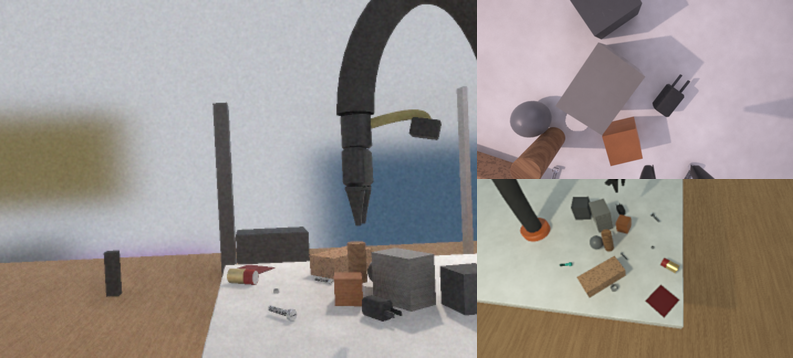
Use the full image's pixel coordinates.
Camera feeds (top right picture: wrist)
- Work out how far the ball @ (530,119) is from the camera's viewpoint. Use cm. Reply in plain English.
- The camera is separated from the ball @ (530,119) by 19 centimetres.
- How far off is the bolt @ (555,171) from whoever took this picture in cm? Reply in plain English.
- Looking through the camera, the bolt @ (555,171) is about 24 centimetres away.
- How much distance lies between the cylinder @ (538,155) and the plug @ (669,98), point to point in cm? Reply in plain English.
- The vector from the cylinder @ (538,155) to the plug @ (669,98) has a length of 15 centimetres.
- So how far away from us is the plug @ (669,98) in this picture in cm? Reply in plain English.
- The plug @ (669,98) appears at a camera distance of 21 centimetres.
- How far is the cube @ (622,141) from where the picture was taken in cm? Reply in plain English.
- The distance between the lens and the cube @ (622,141) is 21 centimetres.
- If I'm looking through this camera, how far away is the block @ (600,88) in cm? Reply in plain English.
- The picture puts the block @ (600,88) at a depth of 16 centimetres.
